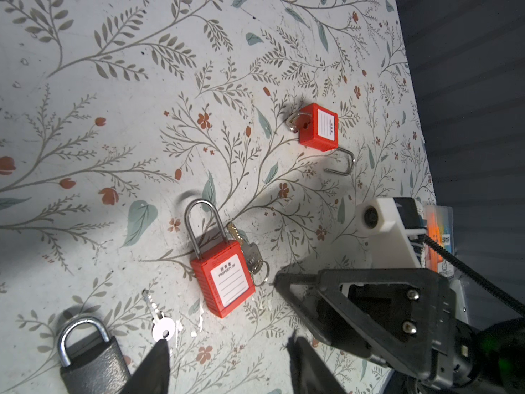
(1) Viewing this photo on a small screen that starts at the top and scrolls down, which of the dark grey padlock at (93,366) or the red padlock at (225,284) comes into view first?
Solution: the red padlock
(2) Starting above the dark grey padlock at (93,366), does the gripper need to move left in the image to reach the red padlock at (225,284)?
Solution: no
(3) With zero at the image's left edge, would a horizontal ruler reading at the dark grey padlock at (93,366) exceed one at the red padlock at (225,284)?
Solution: no
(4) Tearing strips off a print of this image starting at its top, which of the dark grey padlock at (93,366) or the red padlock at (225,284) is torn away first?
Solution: the red padlock
